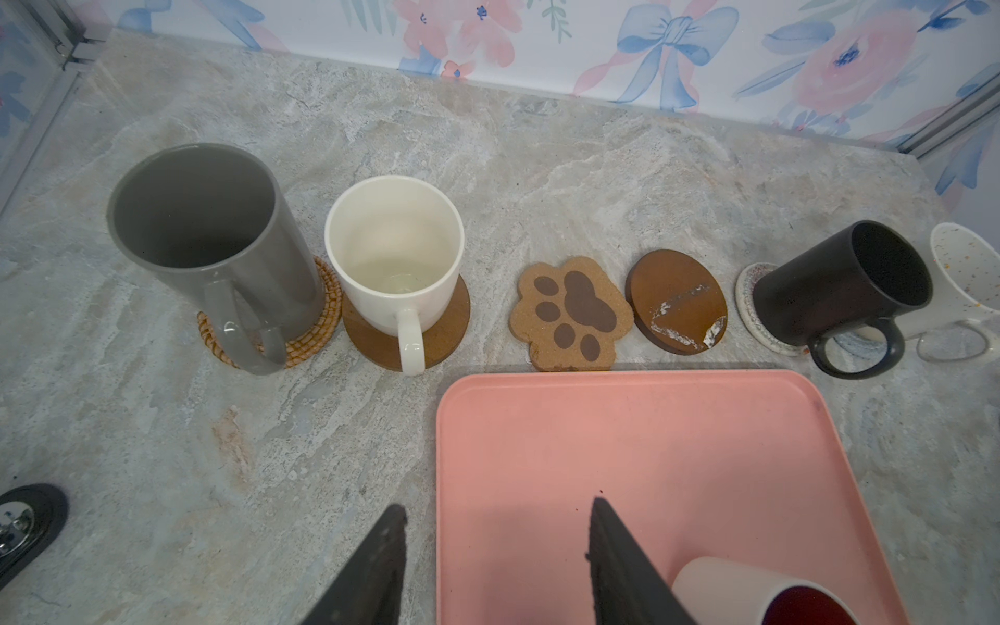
How far away from the viewer does the brown wooden round coaster at (367, 341) sit?
A) 283 millimetres
B) 170 millimetres
A)
What is the separation between the fingertips and the brown paw-shaped coaster at (573, 314)?
A) 136 millimetres
B) 250 millimetres
B)
Question for the scene: gripper goes 400 millimetres ahead in its facing direction — is the black mug at (844, 282) still beyond it?
A) No
B) Yes
A)
In which direction and by how much should the end effector translate sideways to align with the black mug at (844, 282)?
A) left 307 millimetres
B) right 307 millimetres
B)
side-to-side offset of the woven rattan coaster at (324, 319) from fingertips
A) left 138 millimetres
B) right 138 millimetres
A)
Tool tip moves 200 millimetres along its heading. Still short of the pink tray at (649, 460) afterwards?
A) Yes
B) No
B)
What is the distance that the fingertips are from the cream woven coaster at (749, 302)?
A) 389 millimetres
B) 270 millimetres
A)
